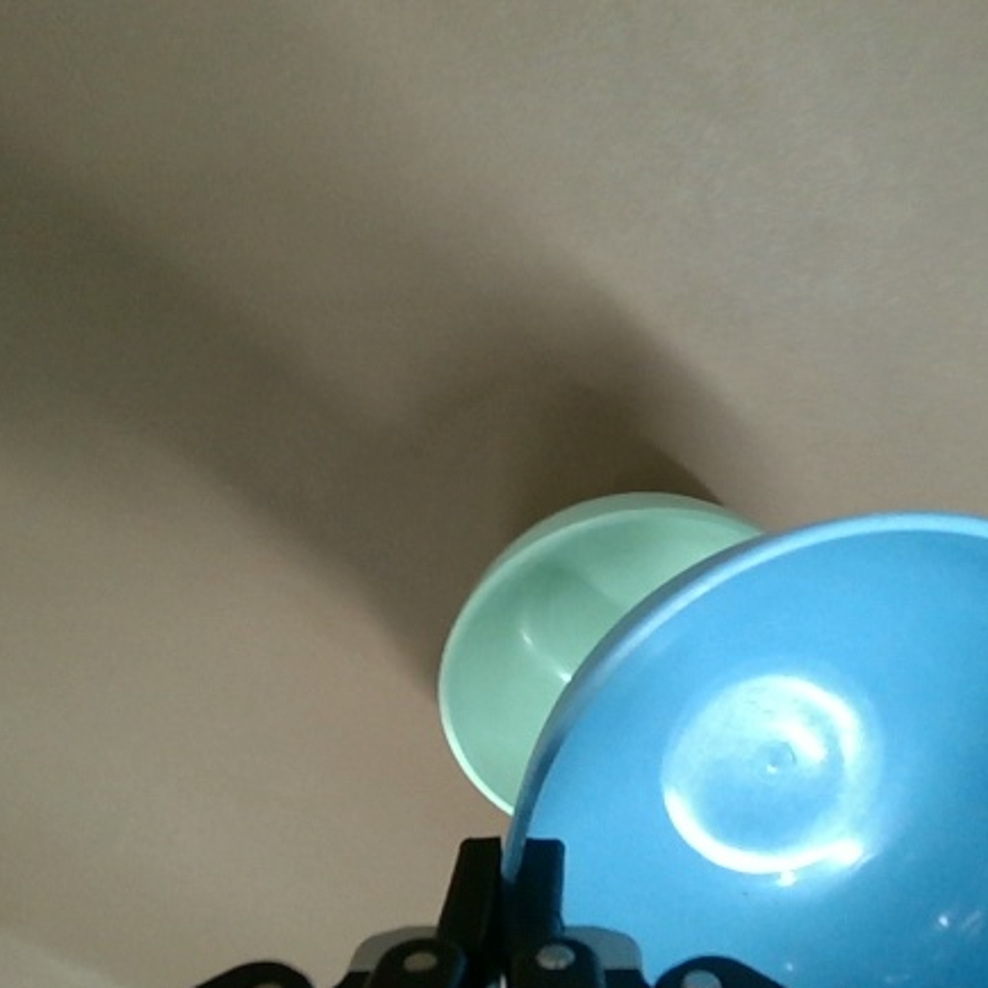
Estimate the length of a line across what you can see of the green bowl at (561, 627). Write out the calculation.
True size ≈ 10.7 cm
Edges: (450, 745), (672, 494)
Apparent size = √((672 − 450)² + (745 − 494)²) = 335 px
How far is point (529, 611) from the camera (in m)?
0.316
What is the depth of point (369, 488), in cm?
31.1
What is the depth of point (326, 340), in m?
0.286
